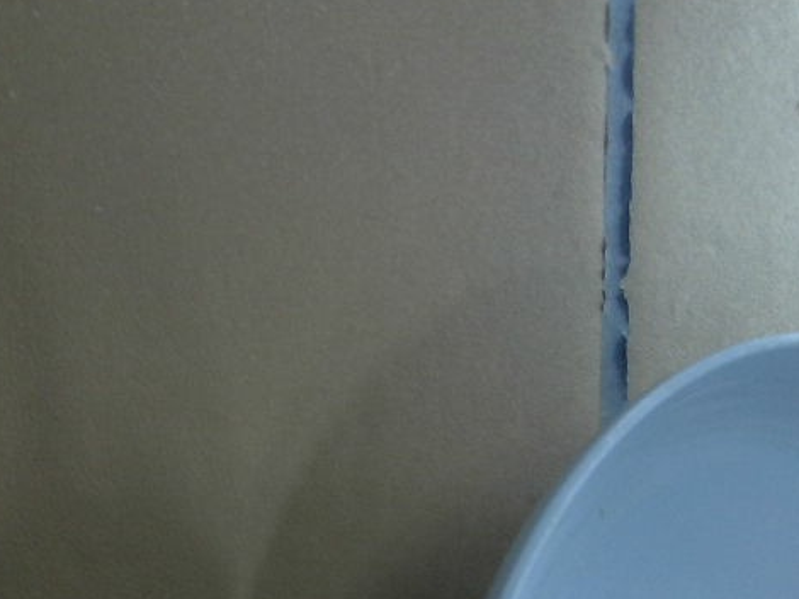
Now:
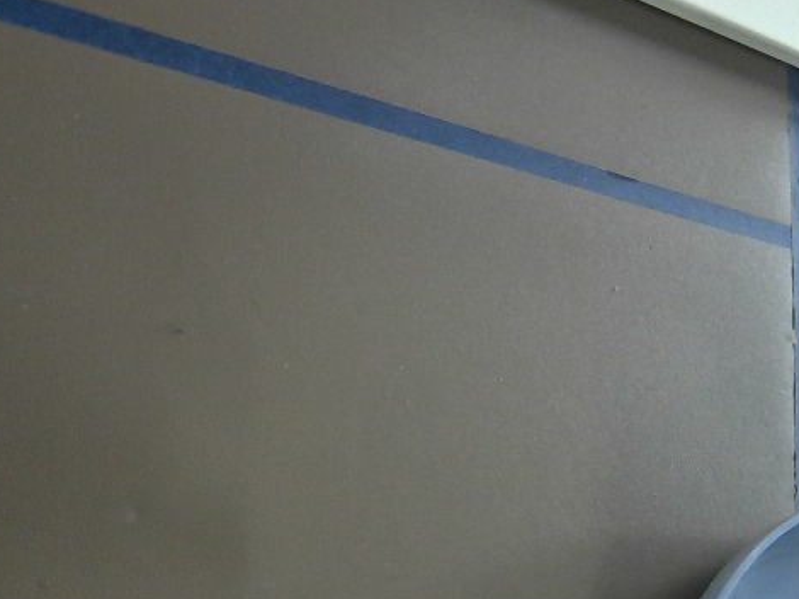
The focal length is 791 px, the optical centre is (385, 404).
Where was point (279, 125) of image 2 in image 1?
out of view
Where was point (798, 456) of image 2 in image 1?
[608, 246]
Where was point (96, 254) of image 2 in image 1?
out of view
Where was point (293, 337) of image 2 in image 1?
out of view
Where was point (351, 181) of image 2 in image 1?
out of view
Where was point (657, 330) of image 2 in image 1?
[357, 24]
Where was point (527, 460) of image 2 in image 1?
[84, 253]
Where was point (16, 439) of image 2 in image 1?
out of view
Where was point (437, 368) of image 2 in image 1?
out of view
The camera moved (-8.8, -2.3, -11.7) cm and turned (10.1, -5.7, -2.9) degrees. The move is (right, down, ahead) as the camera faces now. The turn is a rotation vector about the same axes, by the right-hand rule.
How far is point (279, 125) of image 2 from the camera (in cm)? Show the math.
Same point in image 1: out of view, so can't triangulate
Depth by eye ≈ 24.5 cm
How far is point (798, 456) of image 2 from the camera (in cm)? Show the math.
Same point in image 1: (608, 246)
Lens distortion: small
Without the rotation = (608, 246) rotated by (-10.1, 5.7, 2.9) degrees = (695, 398)
Disparity in x = 695 - 798 = -103 px
Pixels from centre = 695 - 385 = 310 px
Depth = (focal length * move right - pixels from centre * move ahead) / disparity = (791 * (-8.8) - 310 * (-11.7)) / (-103) = (-6960.8 - (-3627)) / (-103) = -3333.8 / (-103) = 32.4 cm
